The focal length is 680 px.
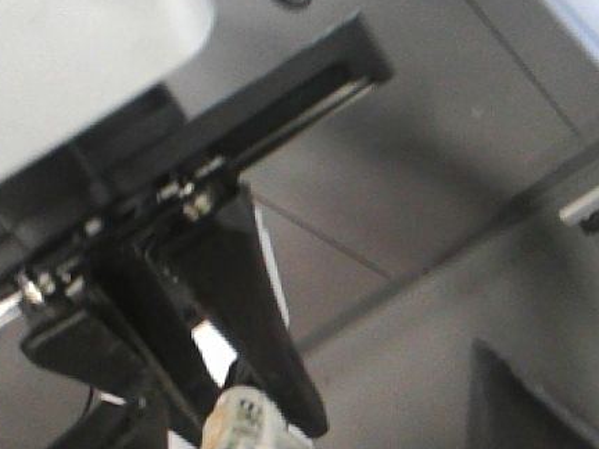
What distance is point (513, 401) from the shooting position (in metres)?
0.095

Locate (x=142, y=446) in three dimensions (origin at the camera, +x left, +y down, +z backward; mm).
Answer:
(23, 32, -99)

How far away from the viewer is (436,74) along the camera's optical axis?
3.005 ft

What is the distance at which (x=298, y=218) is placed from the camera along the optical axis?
3.505 feet

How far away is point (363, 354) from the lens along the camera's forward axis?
4.181 feet

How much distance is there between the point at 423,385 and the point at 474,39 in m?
0.592

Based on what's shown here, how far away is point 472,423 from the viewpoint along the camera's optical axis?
0.113 m

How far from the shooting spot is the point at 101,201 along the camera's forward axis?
14.0cm

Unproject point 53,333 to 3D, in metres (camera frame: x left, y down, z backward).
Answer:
(0.056, 0.025, -0.158)

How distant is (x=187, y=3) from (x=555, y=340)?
1082mm

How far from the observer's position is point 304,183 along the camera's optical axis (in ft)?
3.332

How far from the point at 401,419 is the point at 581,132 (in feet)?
1.823

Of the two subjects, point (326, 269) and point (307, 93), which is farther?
point (326, 269)

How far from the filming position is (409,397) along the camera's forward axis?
3.879ft

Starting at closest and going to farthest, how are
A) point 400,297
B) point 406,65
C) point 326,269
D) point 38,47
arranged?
point 38,47
point 406,65
point 326,269
point 400,297

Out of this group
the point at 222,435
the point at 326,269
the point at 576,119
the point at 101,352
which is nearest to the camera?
the point at 222,435

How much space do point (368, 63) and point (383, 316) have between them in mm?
1152

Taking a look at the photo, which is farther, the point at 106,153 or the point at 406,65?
the point at 406,65

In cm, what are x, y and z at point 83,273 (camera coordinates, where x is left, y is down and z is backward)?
(4.9, 1.1, -15.6)

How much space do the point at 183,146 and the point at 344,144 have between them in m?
0.835

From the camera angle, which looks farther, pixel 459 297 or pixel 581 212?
pixel 459 297

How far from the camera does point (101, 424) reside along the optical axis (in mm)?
93

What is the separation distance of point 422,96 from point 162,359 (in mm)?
821
